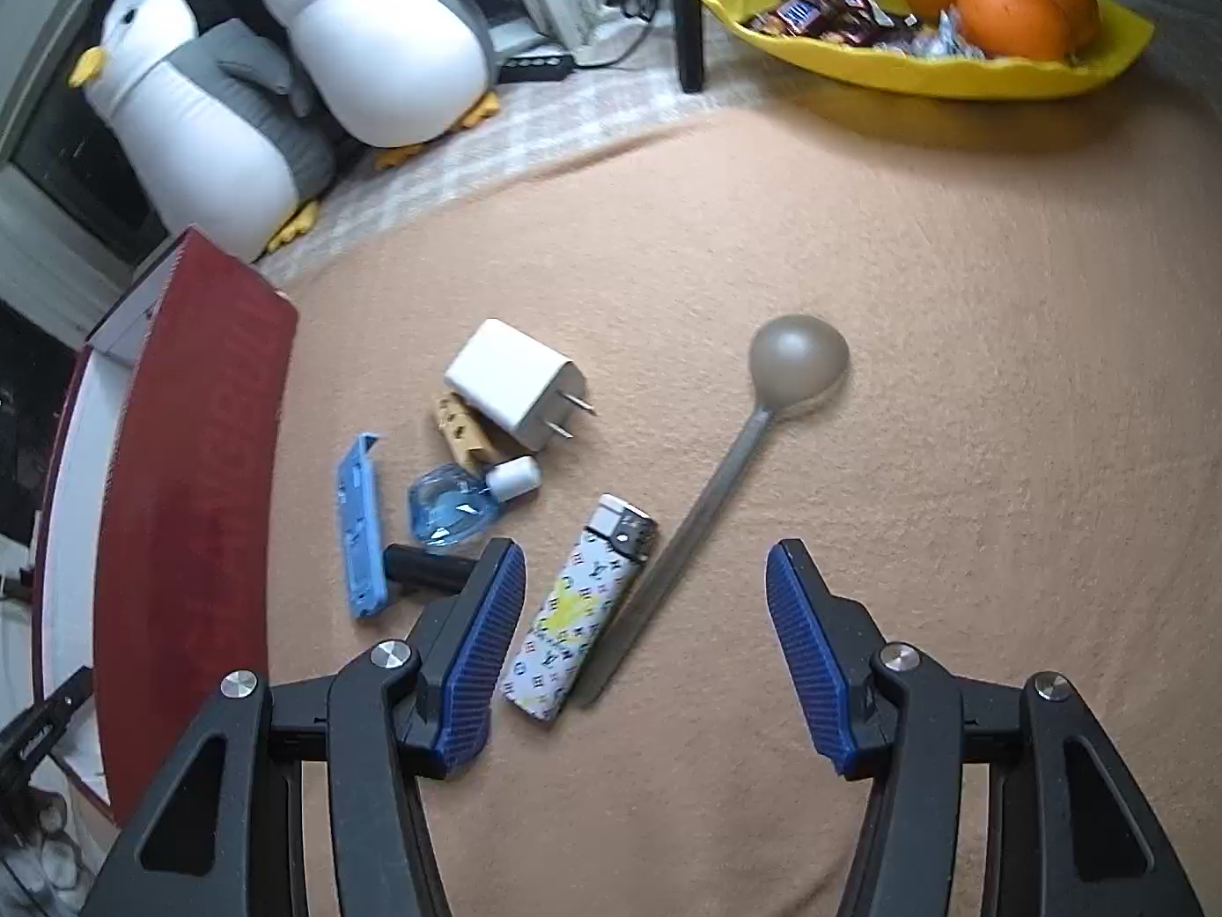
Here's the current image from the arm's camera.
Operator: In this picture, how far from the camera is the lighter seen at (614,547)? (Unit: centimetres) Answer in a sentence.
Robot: The lighter seen at (614,547) lies at roughly 17.7 centimetres from the camera.
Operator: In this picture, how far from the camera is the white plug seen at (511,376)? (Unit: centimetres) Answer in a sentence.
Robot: The white plug seen at (511,376) lies at roughly 20.1 centimetres from the camera.
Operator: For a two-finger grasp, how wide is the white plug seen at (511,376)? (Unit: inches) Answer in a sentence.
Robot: The real width of the white plug seen at (511,376) is roughly 1.4 inches.
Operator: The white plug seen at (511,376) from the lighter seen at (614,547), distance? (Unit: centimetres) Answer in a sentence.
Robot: The straight-line distance between the white plug seen at (511,376) and the lighter seen at (614,547) is 7.4 centimetres.
